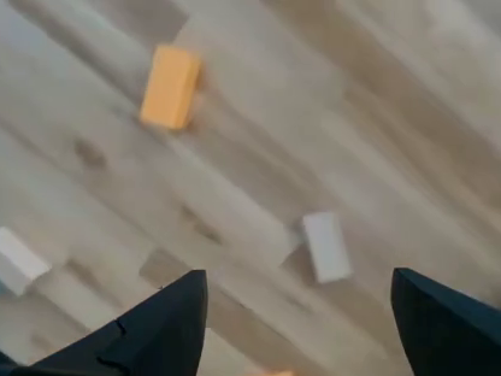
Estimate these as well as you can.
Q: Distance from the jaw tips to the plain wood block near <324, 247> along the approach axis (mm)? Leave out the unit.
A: 218
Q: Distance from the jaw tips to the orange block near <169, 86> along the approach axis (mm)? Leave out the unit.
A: 229
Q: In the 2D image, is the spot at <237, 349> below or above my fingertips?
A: below
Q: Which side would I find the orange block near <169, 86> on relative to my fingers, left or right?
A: left
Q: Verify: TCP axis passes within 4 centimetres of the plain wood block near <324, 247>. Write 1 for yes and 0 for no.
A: 0
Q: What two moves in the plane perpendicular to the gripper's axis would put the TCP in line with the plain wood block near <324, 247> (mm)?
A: right by 40, down by 90
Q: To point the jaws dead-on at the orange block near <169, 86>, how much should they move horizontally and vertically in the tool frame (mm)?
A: left by 88, up by 45
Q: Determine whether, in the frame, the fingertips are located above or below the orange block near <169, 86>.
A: below
